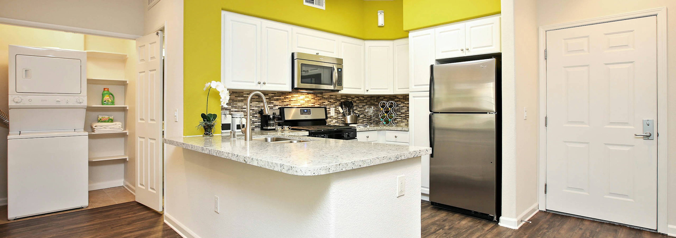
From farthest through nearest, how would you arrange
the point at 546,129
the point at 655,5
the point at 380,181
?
the point at 546,129 → the point at 655,5 → the point at 380,181

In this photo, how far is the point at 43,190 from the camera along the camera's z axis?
11.1 feet

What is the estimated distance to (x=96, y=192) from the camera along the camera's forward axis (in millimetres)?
4375

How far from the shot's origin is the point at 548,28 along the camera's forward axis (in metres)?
3.36

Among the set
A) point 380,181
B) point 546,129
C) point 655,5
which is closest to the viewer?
point 380,181

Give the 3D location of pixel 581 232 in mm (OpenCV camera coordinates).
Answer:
(2064, 958, 2854)

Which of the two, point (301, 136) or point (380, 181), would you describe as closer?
point (380, 181)

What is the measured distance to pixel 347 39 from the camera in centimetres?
438

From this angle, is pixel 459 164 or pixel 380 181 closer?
pixel 380 181

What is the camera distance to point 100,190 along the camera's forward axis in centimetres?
448

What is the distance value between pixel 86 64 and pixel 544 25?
5.09 meters

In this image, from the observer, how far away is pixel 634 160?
295cm

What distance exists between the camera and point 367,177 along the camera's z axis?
161 centimetres

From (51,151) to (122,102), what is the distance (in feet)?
4.40

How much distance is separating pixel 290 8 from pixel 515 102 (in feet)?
8.15

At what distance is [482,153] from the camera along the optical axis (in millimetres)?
3166

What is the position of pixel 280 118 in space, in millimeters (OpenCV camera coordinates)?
(-690, -12, 4043)

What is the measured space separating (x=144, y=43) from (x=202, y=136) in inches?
56.0

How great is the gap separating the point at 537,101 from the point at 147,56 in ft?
13.3

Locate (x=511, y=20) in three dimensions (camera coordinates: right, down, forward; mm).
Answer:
(1504, -854, 2926)

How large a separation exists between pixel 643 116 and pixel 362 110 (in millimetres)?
3141

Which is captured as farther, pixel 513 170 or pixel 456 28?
pixel 456 28

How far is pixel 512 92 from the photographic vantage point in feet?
9.66
